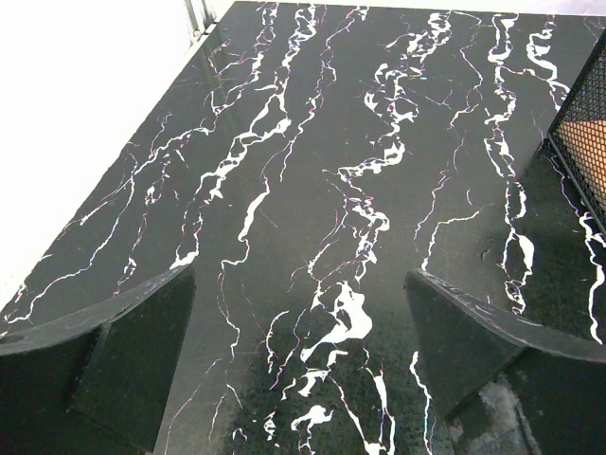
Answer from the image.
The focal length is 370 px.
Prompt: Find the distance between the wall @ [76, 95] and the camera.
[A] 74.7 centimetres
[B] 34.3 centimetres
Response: B

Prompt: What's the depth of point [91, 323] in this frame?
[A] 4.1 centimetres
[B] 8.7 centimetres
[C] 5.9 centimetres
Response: B

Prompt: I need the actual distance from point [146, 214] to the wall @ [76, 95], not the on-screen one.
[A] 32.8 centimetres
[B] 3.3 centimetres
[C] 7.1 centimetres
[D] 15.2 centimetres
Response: D

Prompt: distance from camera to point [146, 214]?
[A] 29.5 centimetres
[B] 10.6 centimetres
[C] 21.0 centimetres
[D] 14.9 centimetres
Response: A

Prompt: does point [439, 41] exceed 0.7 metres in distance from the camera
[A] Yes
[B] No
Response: B

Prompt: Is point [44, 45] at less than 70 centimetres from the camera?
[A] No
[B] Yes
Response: B

